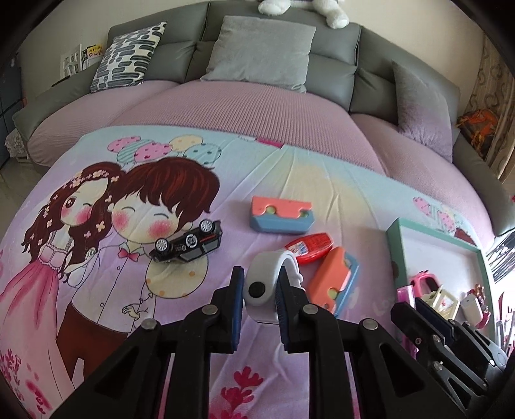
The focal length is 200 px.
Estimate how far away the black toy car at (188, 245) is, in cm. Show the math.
True size ≈ 2.4 cm
Opposite edges: (183, 234), (194, 259)
Apparent size = √((194 − 183)² + (259 − 234)²) = 27 px
Depth = focal length × true size / apparent size = 200 × 2.4 / 27 = 17.8 cm
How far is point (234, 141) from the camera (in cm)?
31.8
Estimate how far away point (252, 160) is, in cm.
28.6
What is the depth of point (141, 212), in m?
0.201
